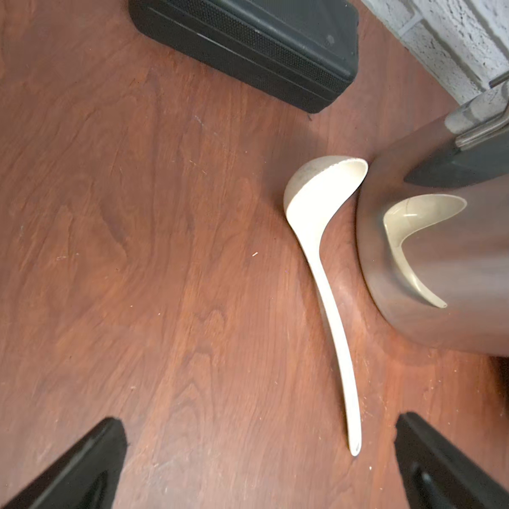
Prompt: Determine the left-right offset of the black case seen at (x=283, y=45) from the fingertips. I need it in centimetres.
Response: 1.6 cm right

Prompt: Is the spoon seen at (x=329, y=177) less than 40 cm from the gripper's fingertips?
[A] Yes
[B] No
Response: A

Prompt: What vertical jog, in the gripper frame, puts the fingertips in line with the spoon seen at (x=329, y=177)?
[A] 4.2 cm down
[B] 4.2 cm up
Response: B

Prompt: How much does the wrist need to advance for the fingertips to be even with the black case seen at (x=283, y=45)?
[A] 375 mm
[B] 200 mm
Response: B

